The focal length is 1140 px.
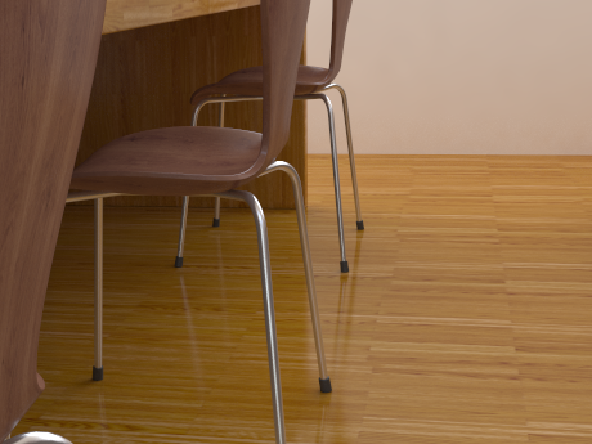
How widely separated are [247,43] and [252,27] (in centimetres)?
4

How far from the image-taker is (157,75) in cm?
304

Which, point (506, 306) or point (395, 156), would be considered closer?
point (506, 306)

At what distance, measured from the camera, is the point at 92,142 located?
311cm

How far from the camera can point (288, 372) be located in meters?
1.82

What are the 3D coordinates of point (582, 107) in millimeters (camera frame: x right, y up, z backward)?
(929, 374, -3852)

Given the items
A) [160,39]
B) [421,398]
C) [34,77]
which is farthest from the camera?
[160,39]

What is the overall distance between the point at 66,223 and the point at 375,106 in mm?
1388

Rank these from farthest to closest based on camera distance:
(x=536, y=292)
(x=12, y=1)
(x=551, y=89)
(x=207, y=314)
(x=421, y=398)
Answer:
1. (x=551, y=89)
2. (x=536, y=292)
3. (x=207, y=314)
4. (x=421, y=398)
5. (x=12, y=1)

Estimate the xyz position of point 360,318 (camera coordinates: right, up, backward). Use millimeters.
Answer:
(117, -176, -2100)

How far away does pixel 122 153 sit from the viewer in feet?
5.27

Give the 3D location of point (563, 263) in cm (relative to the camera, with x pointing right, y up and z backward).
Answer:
(56, -9, -249)

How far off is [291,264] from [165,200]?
2.39ft

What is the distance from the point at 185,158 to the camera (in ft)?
5.20

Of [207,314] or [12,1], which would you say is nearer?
[12,1]

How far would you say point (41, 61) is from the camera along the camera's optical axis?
0.51m

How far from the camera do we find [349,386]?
1754mm

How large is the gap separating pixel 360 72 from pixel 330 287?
1.74m

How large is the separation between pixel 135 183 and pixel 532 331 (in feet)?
3.16

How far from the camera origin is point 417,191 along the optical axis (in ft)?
10.8

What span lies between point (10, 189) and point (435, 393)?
1305 millimetres

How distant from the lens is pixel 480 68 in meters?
3.87

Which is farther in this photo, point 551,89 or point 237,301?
point 551,89
